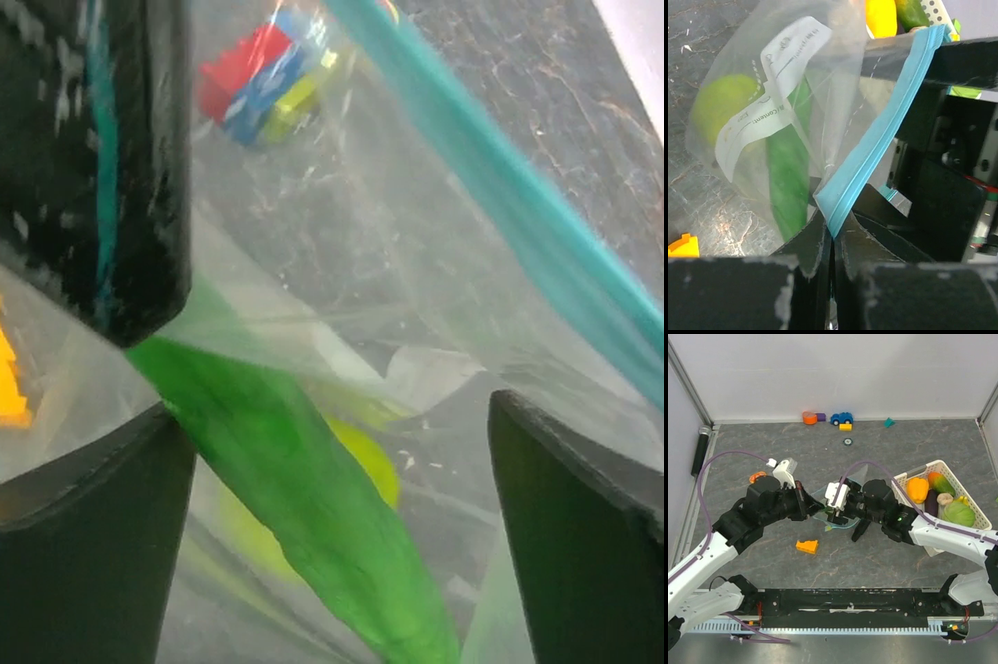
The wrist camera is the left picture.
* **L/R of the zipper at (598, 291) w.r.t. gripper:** Right.
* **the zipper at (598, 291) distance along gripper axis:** 23.0 cm.
